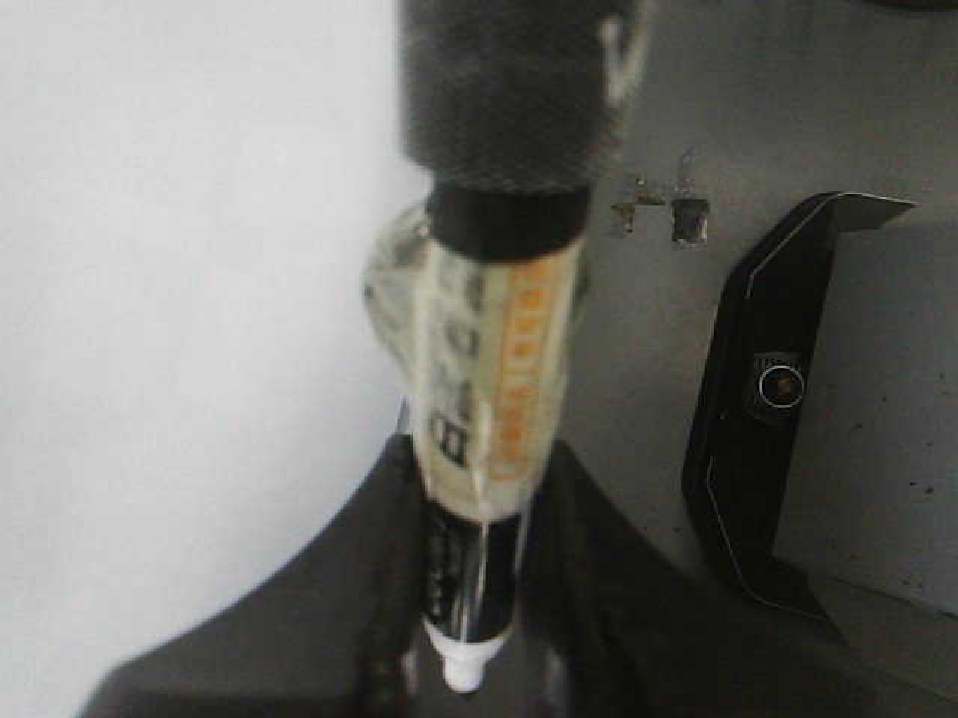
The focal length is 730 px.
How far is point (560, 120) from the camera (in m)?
0.066
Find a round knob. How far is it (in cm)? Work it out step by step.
Location: (780, 388)
Opposite edges: (767, 371), (798, 403)
Size in the image = sqrt((798 - 767)**2 + (403 - 371)**2) = 45 px
Real size ~ 4.8 cm
Distance = focal length * real size / size in the image = 730 * 4.8 / 45 = 77.9 cm
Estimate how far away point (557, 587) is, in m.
0.087
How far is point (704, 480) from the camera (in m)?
0.927
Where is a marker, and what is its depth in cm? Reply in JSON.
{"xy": [487, 434], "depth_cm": 9.5}
